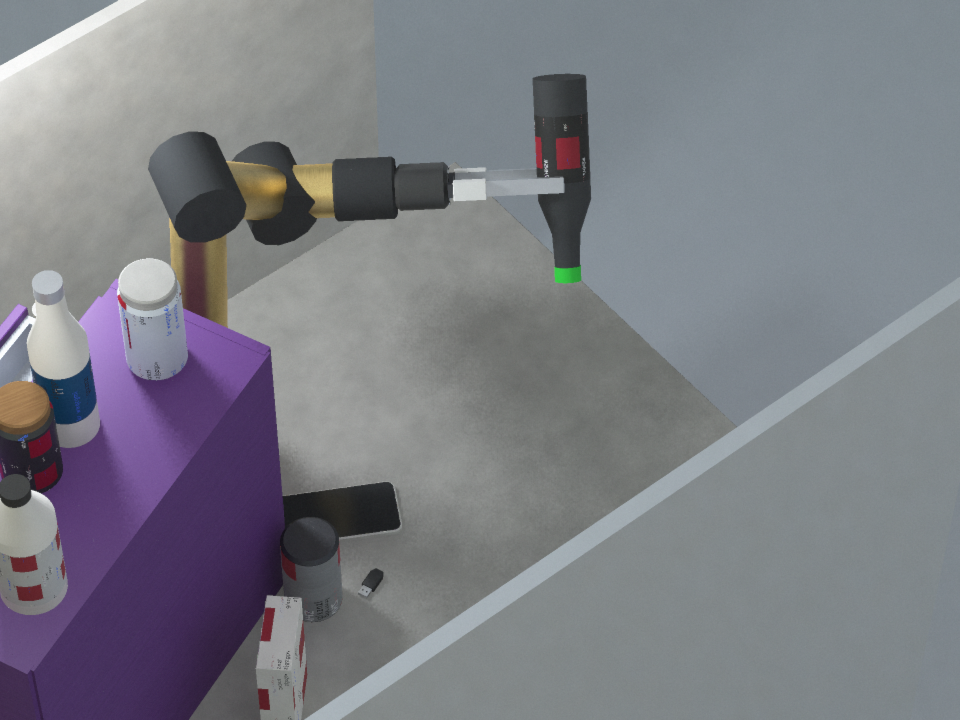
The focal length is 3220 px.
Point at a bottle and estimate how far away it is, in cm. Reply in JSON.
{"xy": [564, 161], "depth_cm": 357.4}
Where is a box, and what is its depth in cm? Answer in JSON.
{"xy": [281, 660], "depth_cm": 343.1}
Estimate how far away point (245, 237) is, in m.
4.201
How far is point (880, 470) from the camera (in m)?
3.317
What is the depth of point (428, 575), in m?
3.687
